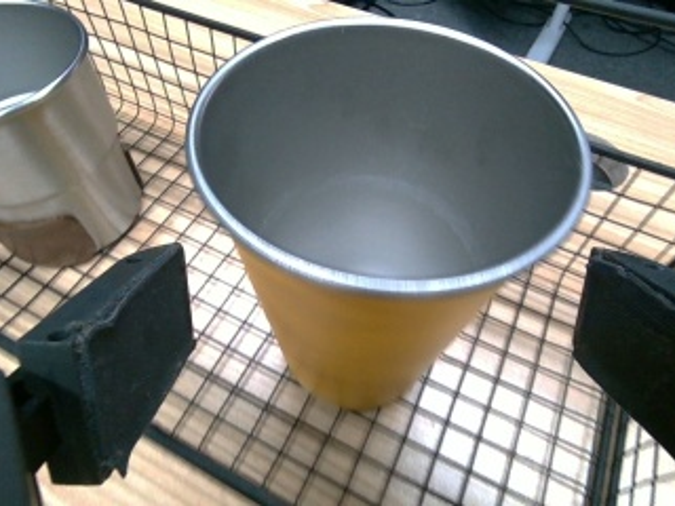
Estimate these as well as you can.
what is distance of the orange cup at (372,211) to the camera 6 inches
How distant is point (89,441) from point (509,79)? 5 inches
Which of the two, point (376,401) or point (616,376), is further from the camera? point (376,401)
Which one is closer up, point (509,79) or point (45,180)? point (509,79)
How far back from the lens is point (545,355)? 8 inches
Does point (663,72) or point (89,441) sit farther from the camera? point (663,72)
